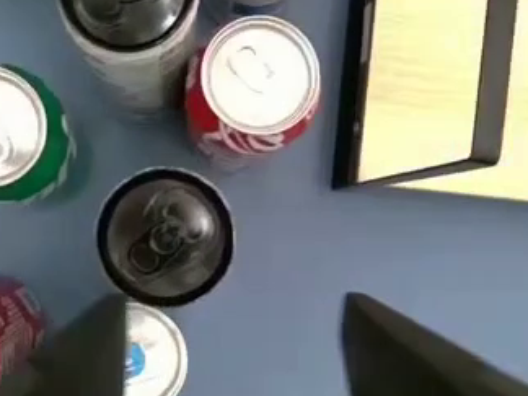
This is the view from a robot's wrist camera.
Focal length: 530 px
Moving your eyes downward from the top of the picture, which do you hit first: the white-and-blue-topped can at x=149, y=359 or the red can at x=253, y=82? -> The red can.
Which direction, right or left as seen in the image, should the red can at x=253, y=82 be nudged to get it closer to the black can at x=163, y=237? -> Left.
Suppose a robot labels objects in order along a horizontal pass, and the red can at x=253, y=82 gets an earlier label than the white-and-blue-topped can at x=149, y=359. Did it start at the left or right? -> Right.
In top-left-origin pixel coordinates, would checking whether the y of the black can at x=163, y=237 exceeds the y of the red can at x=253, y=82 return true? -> Yes.
